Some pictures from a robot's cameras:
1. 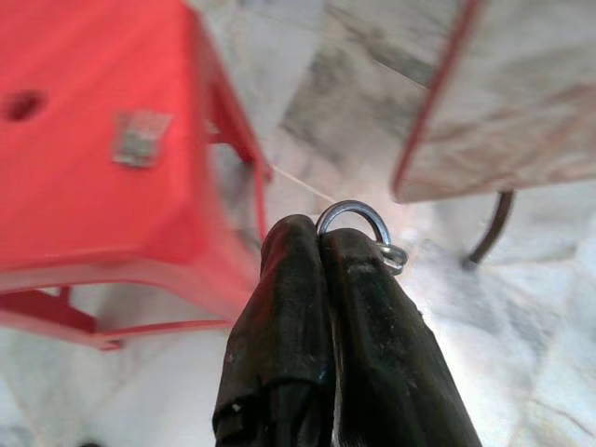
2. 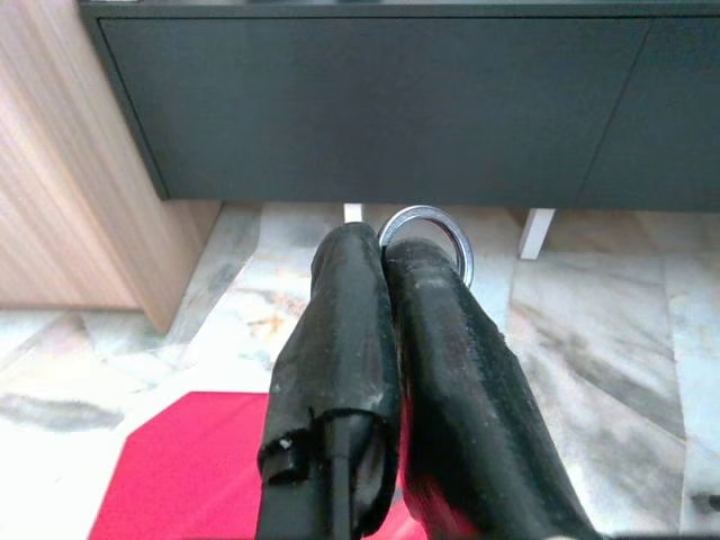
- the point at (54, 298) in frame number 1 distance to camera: 50.7 cm
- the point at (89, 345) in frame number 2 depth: 91.3 cm
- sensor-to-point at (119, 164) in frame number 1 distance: 27.7 cm
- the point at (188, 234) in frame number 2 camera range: 100.8 cm
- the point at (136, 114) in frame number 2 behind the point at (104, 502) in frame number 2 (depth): 46.2 cm
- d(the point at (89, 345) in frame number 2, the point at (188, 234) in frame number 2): 30.1 cm
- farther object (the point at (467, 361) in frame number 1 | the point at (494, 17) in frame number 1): the point at (467, 361) in frame number 1
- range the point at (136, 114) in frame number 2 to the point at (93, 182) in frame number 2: 14.3 cm
